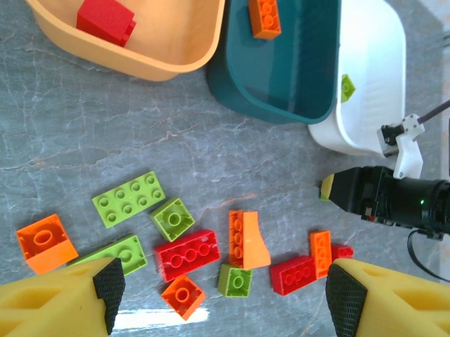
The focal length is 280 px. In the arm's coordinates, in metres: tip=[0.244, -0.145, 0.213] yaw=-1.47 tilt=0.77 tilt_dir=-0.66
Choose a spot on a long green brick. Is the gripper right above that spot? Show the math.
Long green brick: at (127, 249)
Spot straight below the gripper: (112, 221)
Gap right in the image ≈ 0.014 m
Gap up in the image ≈ -0.027 m
Image right, in the arm's axes = (cos(yaw), sin(yaw)) = (cos(-1.47), sin(-1.47)) = (0.101, -0.995)
Image up, in the arm's axes = (-sin(yaw), cos(yaw)) = (0.995, 0.101)
Move = gap right * image right + gap up * image up = 0.014 * (0.101, -0.995) + (-0.027) * (0.995, 0.101) = (-0.025, -0.017) m
Target = tip + move = (0.244, -0.145) + (-0.025, -0.017) = (0.219, -0.162) m
Length of the move = sqrt((-0.025)^2 + (-0.017)^2) = 0.030 m
Lined up (within 0.02 m)? 0.030 >= 0.02, so no
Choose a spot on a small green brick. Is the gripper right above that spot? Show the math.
Small green brick: at (135, 196)
Spot straight below the gripper: (112, 221)
Gap right in the image ≈ 0.021 m
Gap up in the image ≈ 0.023 m
Image right, in the arm's axes = (cos(yaw), sin(yaw)) = (cos(-1.47), sin(-1.47)) = (0.101, -0.995)
Image up, in the arm's axes = (-sin(yaw), cos(yaw)) = (0.995, 0.101)
Move = gap right * image right + gap up * image up = 0.021 * (0.101, -0.995) + 0.023 * (0.995, 0.101) = (0.025, -0.019) m
Target = tip + move = (0.244, -0.145) + (0.025, -0.019) = (0.269, -0.164) m
Length of the move = sqrt(0.025^2 + (-0.019)^2) = 0.031 m
Lined up (within 0.02 m)? 0.031 >= 0.02, so no
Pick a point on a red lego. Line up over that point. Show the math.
Red lego: at (185, 255)
Spot straight below the gripper: (112, 221)
Gap right in the image ≈ 0.068 m
Gap up in the image ≈ -0.037 m
Image right, in the arm's axes = (cos(yaw), sin(yaw)) = (cos(-1.47), sin(-1.47)) = (0.101, -0.995)
Image up, in the arm's axes = (-sin(yaw), cos(yaw)) = (0.995, 0.101)
Move = gap right * image right + gap up * image up = 0.068 * (0.101, -0.995) + (-0.037) * (0.995, 0.101) = (-0.030, -0.071) m
Target = tip + move = (0.244, -0.145) + (-0.030, -0.071) = (0.214, -0.216) m
Length of the move = sqrt((-0.030)^2 + (-0.071)^2) = 0.077 m
Already lined up (within 0.02 m)? 0.077 >= 0.02, so no
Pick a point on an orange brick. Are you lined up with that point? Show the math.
Orange brick: at (46, 245)
Spot straight below the gripper: (112, 221)
Gap right in the image ≈ -0.052 m
Gap up in the image ≈ -0.014 m
Image right, in the arm's axes = (cos(yaw), sin(yaw)) = (cos(-1.47), sin(-1.47)) = (0.101, -0.995)
Image up, in the arm's axes = (-sin(yaw), cos(yaw)) = (0.995, 0.101)
Move = gap right * image right + gap up * image up = -0.052 * (0.101, -0.995) + (-0.014) * (0.995, 0.101) = (-0.019, 0.050) m
Target = tip + move = (0.244, -0.145) + (-0.019, 0.050) = (0.225, -0.095) m
Length of the move = sqrt((-0.019)^2 + 0.050^2) = 0.053 m
Lined up (within 0.02 m)? 0.053 >= 0.02, so no
